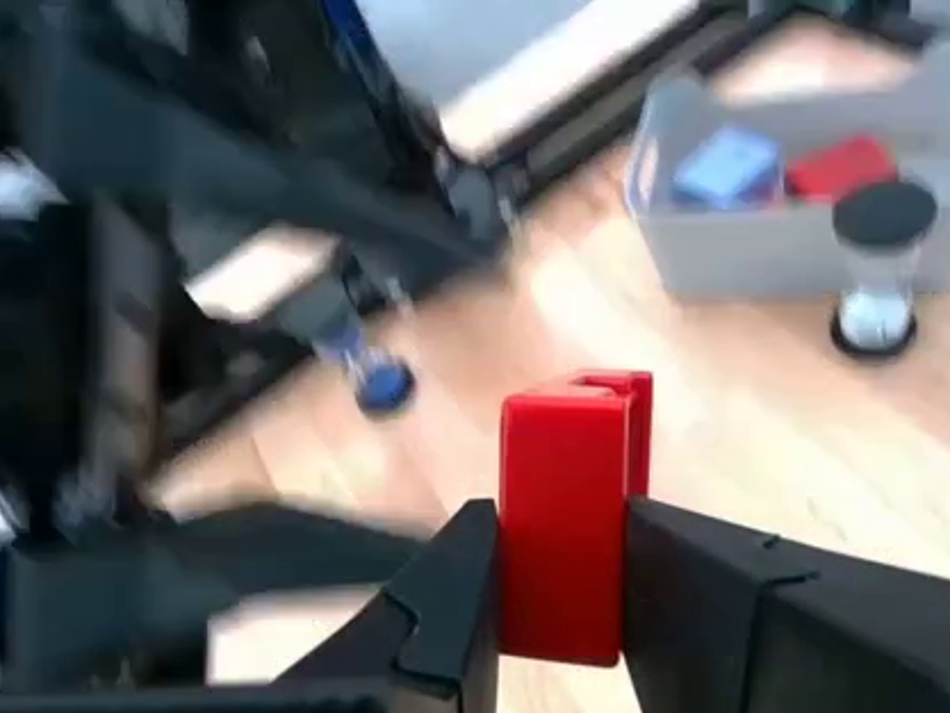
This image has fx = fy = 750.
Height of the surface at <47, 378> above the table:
310 mm
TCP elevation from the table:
293 mm
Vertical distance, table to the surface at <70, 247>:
324 mm
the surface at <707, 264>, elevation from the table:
34 mm
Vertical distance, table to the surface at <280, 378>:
0 mm
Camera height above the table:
391 mm
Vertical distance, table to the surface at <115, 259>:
317 mm
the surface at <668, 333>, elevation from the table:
0 mm
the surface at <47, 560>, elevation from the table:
298 mm
